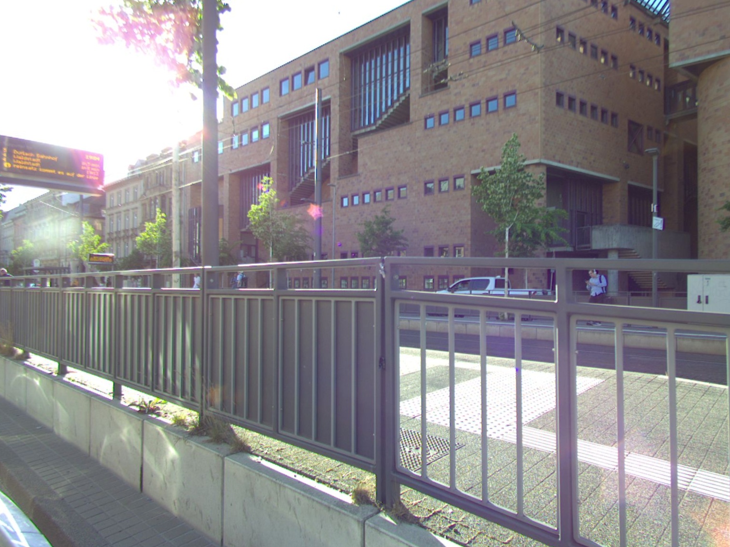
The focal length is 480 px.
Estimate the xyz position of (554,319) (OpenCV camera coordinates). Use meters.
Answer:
(5.73, 1.35, 14.18)

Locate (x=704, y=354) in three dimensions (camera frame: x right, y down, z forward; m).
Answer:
(6.59, 1.53, 8.98)

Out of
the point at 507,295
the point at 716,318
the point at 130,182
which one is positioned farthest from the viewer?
the point at 130,182

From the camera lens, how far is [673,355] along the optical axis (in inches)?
357

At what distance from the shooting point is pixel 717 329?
11.2 metres

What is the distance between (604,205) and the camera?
32.6 m

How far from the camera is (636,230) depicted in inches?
1152

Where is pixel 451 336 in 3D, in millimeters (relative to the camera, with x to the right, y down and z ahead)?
(2387, 1671, 12915)

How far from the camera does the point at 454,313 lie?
54.5 ft

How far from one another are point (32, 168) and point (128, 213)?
66.6 m

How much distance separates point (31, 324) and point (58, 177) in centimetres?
454

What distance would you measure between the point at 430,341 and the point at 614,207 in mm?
26263

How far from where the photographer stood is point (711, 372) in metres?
7.35

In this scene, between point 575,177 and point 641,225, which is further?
point 641,225

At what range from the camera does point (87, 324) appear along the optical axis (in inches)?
168

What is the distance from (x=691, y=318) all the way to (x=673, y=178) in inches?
1215

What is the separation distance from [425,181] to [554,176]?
8.38 meters

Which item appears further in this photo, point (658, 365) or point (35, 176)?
point (35, 176)

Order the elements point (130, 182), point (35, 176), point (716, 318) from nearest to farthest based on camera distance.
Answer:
1. point (35, 176)
2. point (716, 318)
3. point (130, 182)

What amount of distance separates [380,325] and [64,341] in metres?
11.0

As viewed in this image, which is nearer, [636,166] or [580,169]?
[580,169]

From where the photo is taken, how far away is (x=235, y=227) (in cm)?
5116

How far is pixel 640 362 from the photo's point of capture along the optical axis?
27.0 ft
